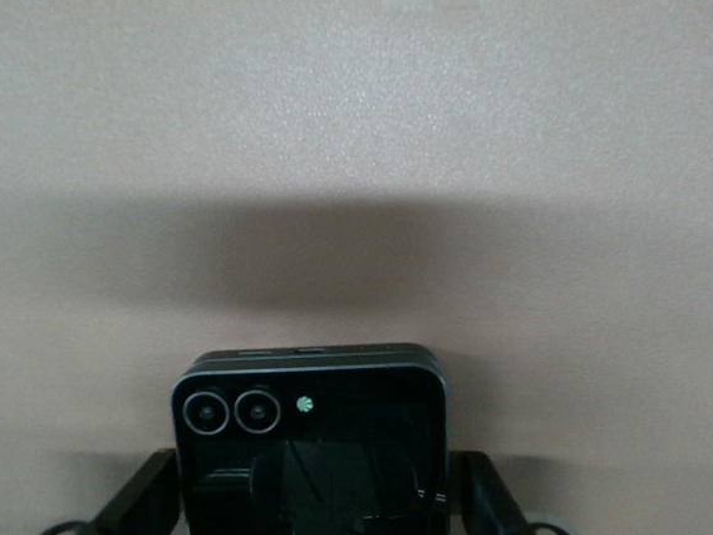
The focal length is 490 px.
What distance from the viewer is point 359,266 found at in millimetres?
130

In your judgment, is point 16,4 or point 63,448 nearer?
point 16,4

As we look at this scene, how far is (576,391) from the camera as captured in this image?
13.4 cm

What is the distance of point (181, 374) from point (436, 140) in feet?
0.308

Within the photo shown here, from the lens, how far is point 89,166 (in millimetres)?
124

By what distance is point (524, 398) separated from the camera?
0.135 m

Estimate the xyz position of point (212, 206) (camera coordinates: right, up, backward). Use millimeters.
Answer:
(-37, 16, -126)

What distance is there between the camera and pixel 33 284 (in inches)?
5.13

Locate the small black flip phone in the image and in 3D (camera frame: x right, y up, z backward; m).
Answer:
[313, 479], at (-0.012, -0.057, -0.128)

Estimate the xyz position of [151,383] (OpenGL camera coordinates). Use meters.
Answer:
(-0.058, -0.033, -0.136)

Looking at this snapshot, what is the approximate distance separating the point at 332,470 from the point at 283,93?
9.8 centimetres

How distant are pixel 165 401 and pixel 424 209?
9.1cm

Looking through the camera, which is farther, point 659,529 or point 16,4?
point 659,529

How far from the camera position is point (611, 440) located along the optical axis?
0.137m

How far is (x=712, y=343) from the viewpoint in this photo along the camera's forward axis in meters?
0.131

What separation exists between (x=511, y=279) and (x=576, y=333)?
2.4cm

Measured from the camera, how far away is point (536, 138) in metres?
0.122
